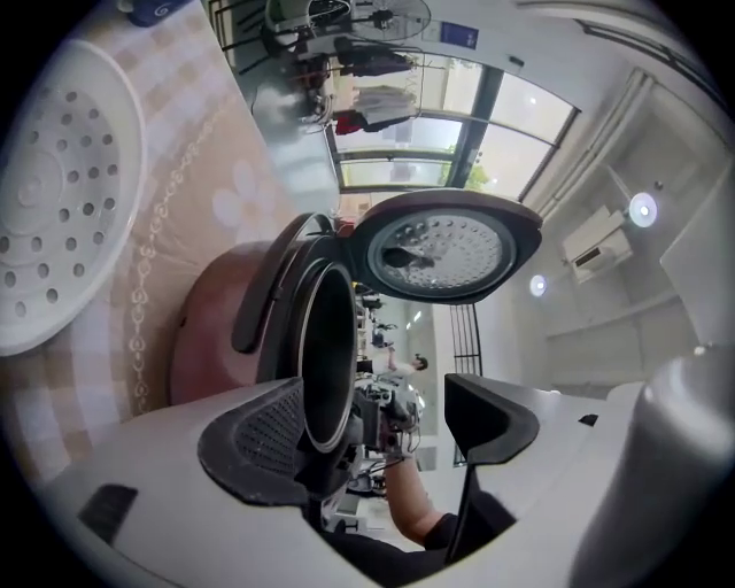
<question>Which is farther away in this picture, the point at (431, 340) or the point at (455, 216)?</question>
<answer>point at (431, 340)</answer>
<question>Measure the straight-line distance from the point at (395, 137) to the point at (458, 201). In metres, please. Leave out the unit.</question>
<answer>3.34</answer>
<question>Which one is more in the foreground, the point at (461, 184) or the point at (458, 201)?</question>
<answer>point at (458, 201)</answer>
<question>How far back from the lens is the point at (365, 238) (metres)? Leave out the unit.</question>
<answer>0.22</answer>
